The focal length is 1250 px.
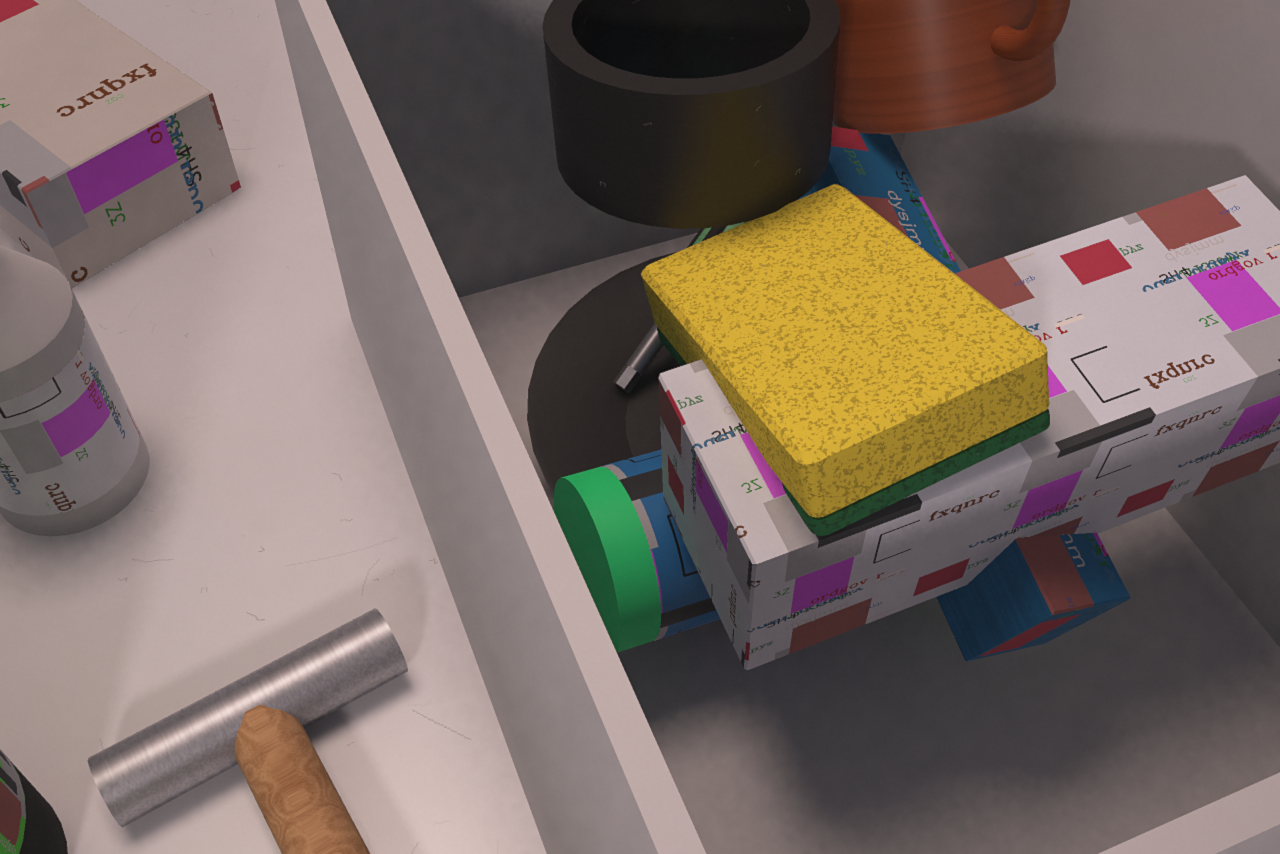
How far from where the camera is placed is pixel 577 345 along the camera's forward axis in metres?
0.562

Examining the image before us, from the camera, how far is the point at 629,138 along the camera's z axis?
37.9 centimetres

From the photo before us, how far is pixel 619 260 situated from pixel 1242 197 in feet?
0.990

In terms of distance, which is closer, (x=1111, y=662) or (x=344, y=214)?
(x=344, y=214)

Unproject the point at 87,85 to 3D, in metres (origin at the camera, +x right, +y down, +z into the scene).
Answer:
(-0.270, -0.167, 0.608)

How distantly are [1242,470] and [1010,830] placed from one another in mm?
148

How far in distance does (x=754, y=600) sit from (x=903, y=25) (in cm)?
21.2

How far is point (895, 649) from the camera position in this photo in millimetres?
484

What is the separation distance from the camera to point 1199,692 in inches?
18.67

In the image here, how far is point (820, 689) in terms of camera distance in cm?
47.3

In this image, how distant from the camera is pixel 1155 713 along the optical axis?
18.45 inches

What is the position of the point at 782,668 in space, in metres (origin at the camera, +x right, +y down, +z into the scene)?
(0.055, 0.093, 0.478)

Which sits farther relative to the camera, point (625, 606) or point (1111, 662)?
point (1111, 662)

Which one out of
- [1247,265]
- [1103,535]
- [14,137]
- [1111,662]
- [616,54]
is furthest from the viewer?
[14,137]

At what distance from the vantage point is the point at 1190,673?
18.87 inches

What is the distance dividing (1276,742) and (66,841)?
43.8 cm

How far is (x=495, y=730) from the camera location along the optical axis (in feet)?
1.522

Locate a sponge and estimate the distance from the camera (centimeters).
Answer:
(849, 354), 33.9 centimeters
